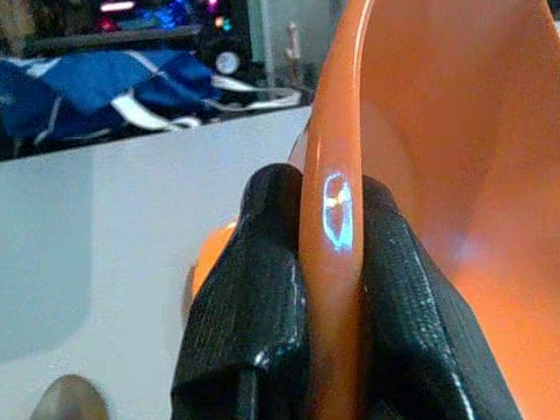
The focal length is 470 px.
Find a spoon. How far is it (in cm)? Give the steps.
Pixel: (65, 413)
Edges: (37, 404), (106, 404)
Apparent size = 106 - 37 = 69 px
Physical size ≈ 4.2 cm
Distance from the camera = focal length × physical size / apparent size = 470 × 4.2 / 69 = 28.6 cm
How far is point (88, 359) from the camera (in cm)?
30.7
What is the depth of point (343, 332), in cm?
6.2
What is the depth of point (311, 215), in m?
0.068
